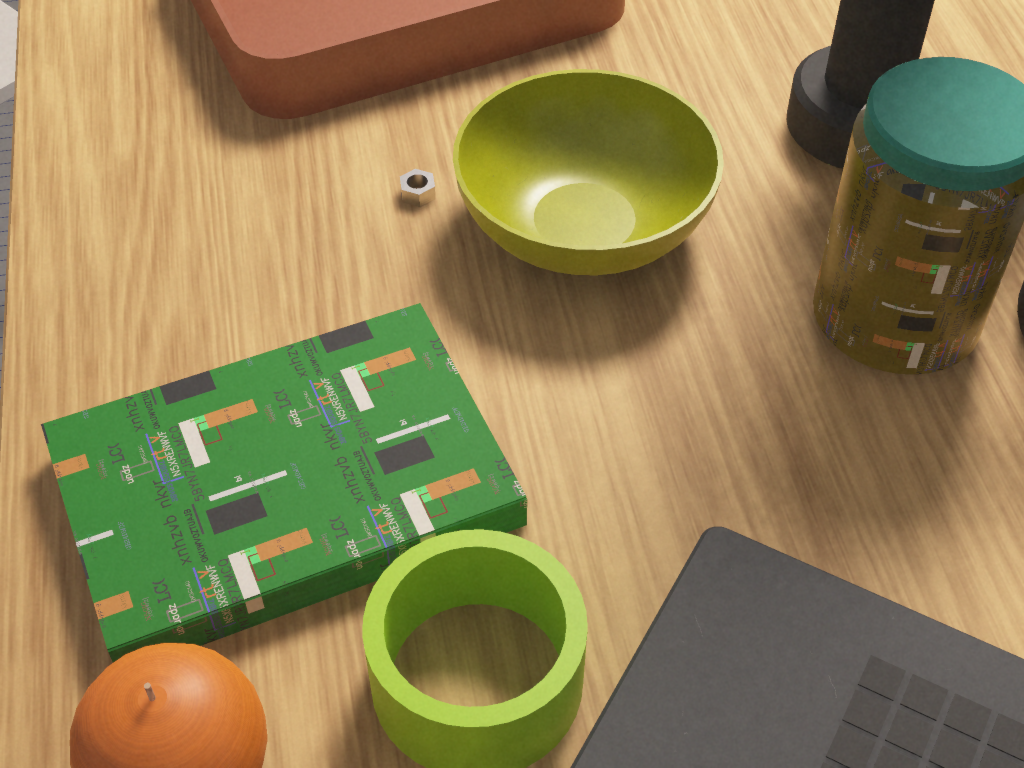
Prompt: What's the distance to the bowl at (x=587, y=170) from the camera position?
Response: About 83.6 cm.

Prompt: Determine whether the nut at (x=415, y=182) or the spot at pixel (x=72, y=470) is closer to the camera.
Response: the spot at pixel (x=72, y=470)

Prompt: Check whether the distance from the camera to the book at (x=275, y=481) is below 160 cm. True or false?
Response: True.

